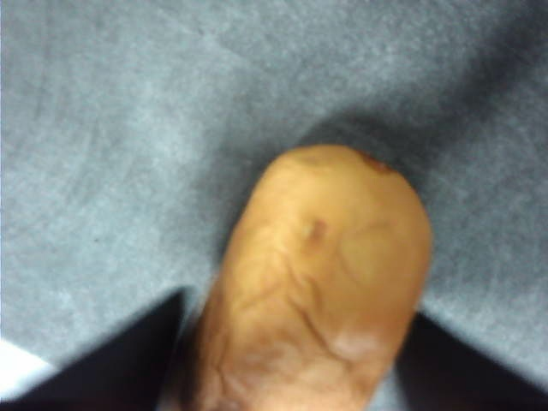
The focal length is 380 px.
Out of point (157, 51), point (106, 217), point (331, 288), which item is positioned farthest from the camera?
point (106, 217)

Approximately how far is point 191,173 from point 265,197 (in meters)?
0.040

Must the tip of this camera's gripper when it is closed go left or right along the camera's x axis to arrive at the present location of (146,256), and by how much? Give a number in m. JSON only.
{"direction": "left", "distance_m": 0.049}

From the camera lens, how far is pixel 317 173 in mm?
89

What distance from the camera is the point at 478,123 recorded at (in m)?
0.109

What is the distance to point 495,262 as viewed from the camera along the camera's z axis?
0.122m

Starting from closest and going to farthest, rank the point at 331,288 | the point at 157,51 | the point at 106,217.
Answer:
the point at 331,288 < the point at 157,51 < the point at 106,217

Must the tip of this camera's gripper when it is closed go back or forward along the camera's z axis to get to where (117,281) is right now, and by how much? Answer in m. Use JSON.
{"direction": "forward", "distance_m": 0.021}

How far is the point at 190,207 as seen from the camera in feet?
0.425

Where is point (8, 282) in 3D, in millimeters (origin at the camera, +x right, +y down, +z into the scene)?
(-107, 31, 151)

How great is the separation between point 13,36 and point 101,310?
0.099 meters

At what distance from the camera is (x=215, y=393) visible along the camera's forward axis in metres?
0.089

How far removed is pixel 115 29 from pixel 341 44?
66mm

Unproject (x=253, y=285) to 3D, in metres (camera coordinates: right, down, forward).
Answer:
(-0.006, 0.019, 0.088)

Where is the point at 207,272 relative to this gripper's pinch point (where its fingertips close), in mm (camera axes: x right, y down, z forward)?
(-27, -5, 14)

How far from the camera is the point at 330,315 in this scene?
0.084 m

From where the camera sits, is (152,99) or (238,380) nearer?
(238,380)

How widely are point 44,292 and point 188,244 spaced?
65mm

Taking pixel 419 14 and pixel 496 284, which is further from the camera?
pixel 496 284

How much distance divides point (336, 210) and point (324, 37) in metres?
0.052

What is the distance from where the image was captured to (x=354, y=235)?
8.3cm

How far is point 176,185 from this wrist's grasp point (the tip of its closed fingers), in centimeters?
5.1

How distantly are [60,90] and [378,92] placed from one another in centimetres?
9.8

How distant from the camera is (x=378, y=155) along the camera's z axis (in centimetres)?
11.5

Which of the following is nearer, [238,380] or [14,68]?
[238,380]

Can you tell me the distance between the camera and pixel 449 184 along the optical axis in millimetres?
115

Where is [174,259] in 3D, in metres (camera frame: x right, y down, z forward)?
(-0.038, 0.019, 0.137)
